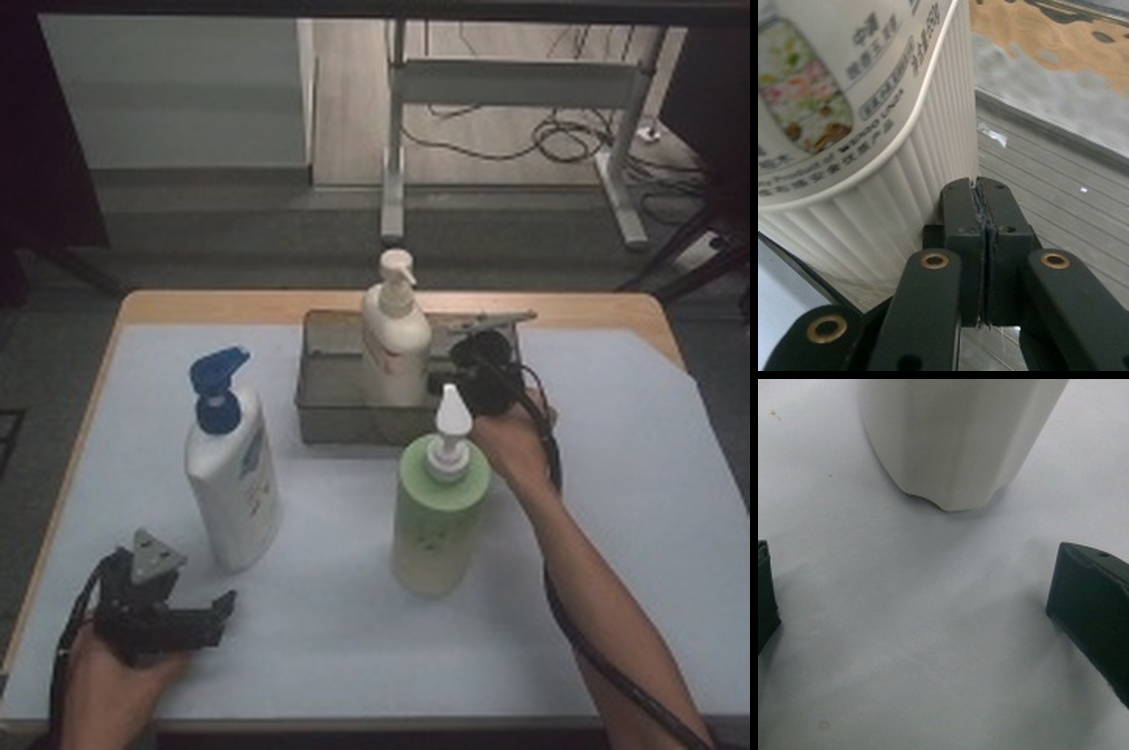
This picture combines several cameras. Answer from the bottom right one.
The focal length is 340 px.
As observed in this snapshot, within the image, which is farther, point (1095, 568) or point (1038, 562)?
point (1038, 562)

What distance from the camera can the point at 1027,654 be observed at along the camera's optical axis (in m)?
0.105

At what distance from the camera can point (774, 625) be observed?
0.092 m

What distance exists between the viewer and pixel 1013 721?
0.318 feet

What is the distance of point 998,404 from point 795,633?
8.1 cm

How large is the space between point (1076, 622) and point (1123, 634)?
1.4cm

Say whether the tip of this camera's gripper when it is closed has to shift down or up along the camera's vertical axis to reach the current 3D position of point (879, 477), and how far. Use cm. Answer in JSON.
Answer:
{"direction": "up", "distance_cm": 3.8}

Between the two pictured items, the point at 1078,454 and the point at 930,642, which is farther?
the point at 1078,454

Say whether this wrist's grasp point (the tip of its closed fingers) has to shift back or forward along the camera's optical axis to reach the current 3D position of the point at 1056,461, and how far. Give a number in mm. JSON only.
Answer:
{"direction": "forward", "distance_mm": 24}

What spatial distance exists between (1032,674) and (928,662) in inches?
1.20

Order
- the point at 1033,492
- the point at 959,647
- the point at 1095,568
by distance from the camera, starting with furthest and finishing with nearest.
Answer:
the point at 1033,492 → the point at 959,647 → the point at 1095,568

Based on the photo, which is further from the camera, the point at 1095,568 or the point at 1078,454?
the point at 1078,454

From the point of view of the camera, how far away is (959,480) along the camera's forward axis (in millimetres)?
103

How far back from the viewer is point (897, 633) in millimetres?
100

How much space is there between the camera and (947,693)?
9.6 cm

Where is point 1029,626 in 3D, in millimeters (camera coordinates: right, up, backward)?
(26, -19, -108)

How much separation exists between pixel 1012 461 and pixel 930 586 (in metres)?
0.047

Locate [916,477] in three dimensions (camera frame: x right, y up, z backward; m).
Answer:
(-0.009, 0.028, -0.106)

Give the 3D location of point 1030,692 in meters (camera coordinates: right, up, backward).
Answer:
(0.024, -0.037, -0.101)

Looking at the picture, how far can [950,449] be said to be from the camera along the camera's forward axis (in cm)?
9.2

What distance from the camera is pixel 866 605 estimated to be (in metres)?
0.101

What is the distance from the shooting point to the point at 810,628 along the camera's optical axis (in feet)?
0.312

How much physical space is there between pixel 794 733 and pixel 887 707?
0.085 ft

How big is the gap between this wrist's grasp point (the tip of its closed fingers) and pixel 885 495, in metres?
0.034

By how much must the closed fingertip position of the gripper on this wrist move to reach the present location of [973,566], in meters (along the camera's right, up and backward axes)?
(0.017, 0.006, 0.000)

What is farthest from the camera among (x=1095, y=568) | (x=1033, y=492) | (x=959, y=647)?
(x=1033, y=492)

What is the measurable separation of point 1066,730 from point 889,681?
5.1 centimetres
